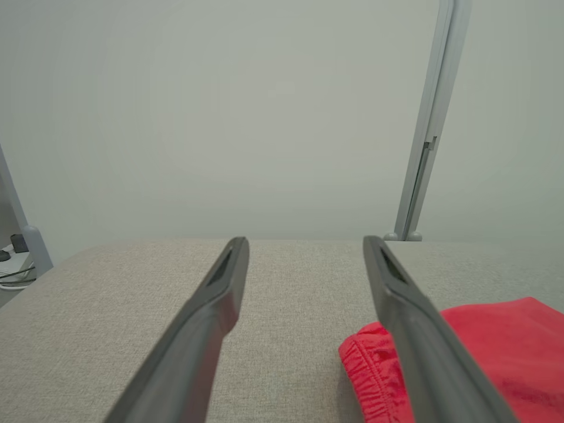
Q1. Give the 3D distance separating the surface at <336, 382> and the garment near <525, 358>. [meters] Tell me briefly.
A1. From the surface at <336, 382> to the garment near <525, 358> it is 0.146 meters.

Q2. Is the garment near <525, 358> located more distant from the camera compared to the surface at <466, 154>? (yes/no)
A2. no

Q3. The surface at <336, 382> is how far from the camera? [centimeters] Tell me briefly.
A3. The z-distance from the camera to the surface at <336, 382> is 22.9 centimeters.

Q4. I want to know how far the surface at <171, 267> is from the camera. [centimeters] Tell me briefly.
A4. The estimated depth of the surface at <171, 267> from the camera is 40.4 centimeters.

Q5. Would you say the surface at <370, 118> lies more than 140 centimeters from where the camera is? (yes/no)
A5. no

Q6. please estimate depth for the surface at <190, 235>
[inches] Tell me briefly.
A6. The surface at <190, 235> lies at roughly 31.2 inches from the camera.

